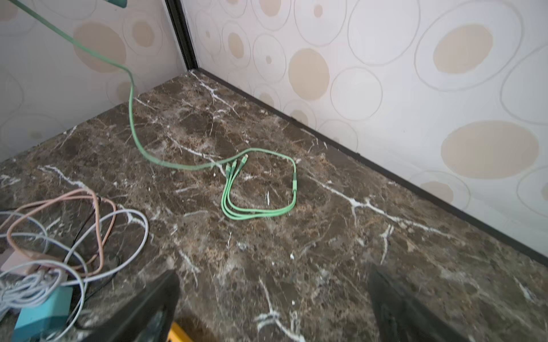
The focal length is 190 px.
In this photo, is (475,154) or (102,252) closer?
(102,252)

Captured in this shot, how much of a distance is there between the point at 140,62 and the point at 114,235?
1.581ft

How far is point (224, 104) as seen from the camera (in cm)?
51.7

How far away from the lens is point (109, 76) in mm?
517

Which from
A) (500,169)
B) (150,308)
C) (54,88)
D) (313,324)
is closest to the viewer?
(150,308)

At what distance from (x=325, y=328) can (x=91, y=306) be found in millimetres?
314

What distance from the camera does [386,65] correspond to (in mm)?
325

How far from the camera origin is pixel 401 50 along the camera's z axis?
30.1cm

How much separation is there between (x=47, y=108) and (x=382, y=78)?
2.423 feet

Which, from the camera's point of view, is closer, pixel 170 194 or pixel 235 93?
pixel 170 194

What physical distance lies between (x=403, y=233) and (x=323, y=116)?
0.913 feet

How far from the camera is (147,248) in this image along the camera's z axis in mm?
302

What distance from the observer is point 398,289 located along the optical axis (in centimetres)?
7.4

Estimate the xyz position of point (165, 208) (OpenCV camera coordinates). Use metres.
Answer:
(-0.192, 0.066, 0.342)

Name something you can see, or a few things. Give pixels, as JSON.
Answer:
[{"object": "green cable", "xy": [294, 183]}]

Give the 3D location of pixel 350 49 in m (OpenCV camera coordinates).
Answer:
(0.139, -0.201, 0.346)

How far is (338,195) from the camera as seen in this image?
36.4 cm

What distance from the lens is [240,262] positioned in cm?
29.3
